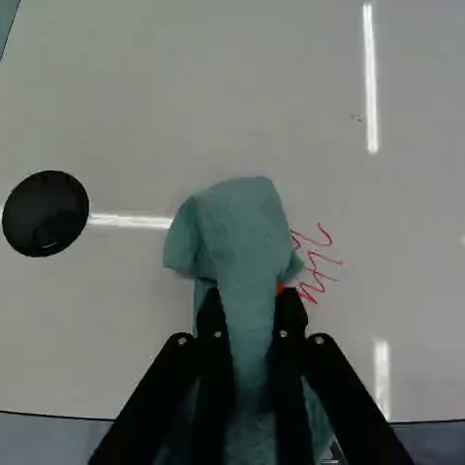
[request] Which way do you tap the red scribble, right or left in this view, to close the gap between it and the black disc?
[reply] left
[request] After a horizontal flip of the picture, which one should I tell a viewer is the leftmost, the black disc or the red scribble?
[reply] the red scribble
